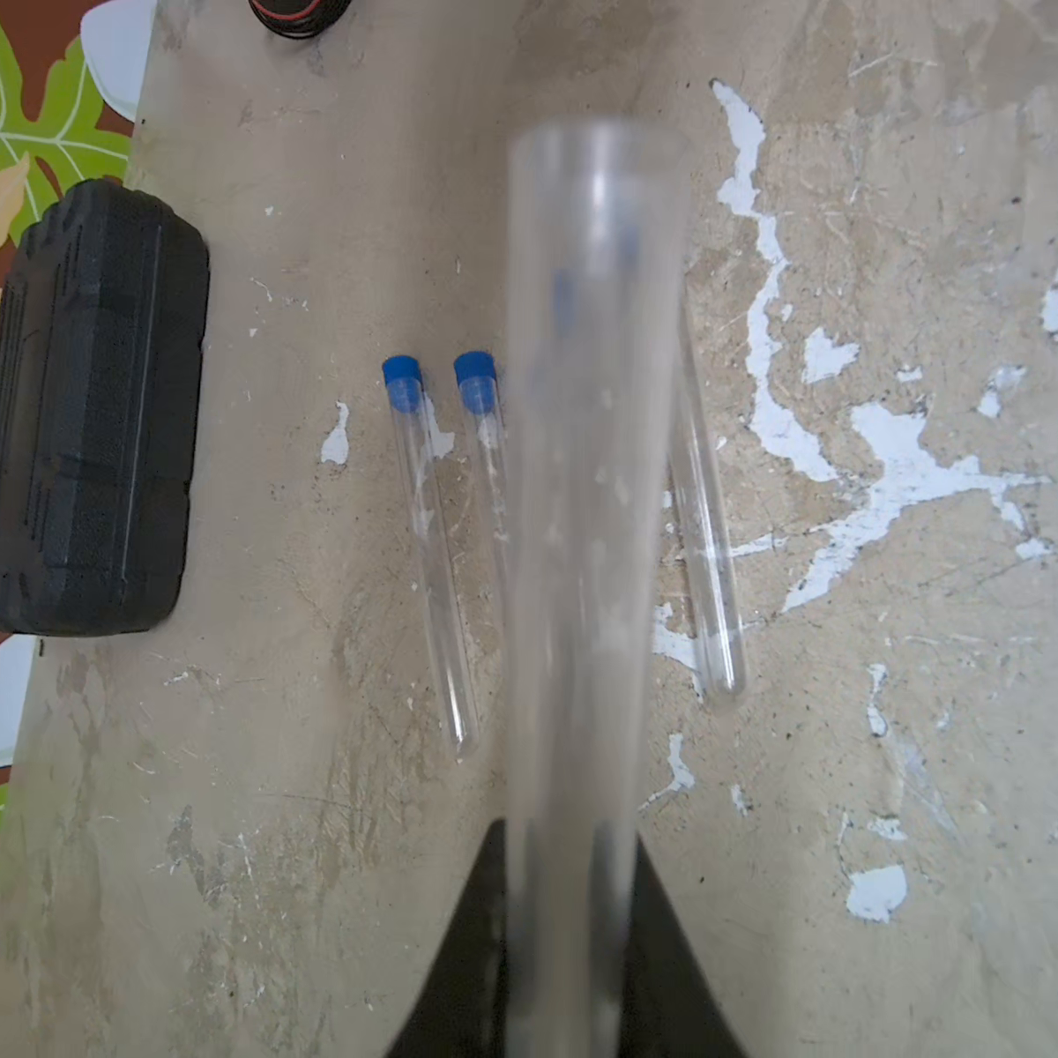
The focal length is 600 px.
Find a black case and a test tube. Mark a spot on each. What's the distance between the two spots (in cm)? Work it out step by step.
Black case: pixel (84, 465), depth ≈ 31.4 cm
Test tube: pixel (443, 626), depth ≈ 24.7 cm
Difference in the image plane ≈ 21.5 cm
Depth difference = 31.4 − 24.7 = 6.7 cm
Straight-line distance = √(difference in the image plane² + depth difference²) = √(21.5² + 6.7²) = 22.5 cm
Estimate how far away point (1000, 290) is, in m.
0.16
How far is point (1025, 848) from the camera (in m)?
0.14
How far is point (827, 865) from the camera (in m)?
0.17
